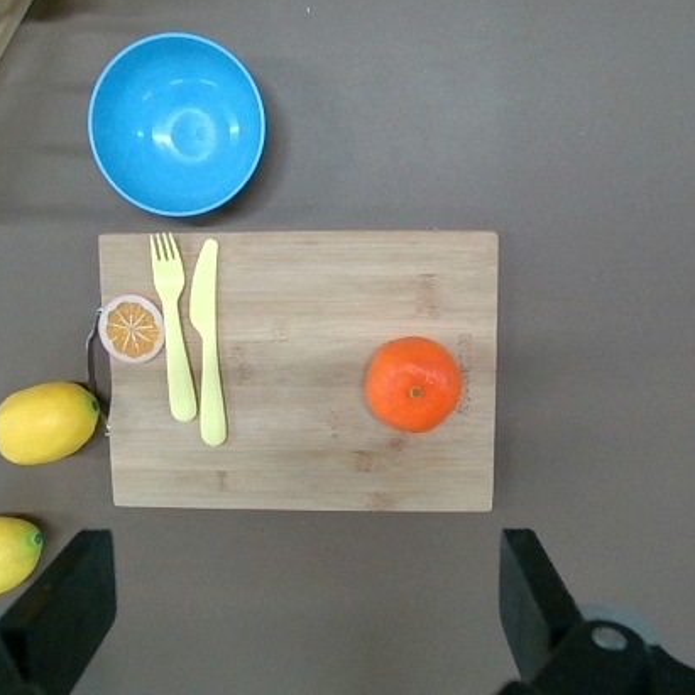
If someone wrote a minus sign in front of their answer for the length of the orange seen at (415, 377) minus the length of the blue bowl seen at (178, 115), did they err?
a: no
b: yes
a
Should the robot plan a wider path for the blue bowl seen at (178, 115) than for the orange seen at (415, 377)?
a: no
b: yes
b
